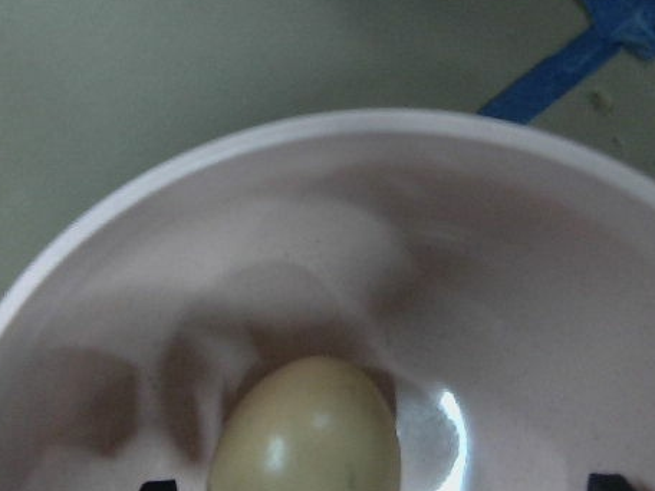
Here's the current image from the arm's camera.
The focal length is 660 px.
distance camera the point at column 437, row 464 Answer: 16.7 centimeters.
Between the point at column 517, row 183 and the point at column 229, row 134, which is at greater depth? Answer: The point at column 229, row 134.
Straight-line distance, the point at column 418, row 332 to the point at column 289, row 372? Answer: 3.4 centimeters.
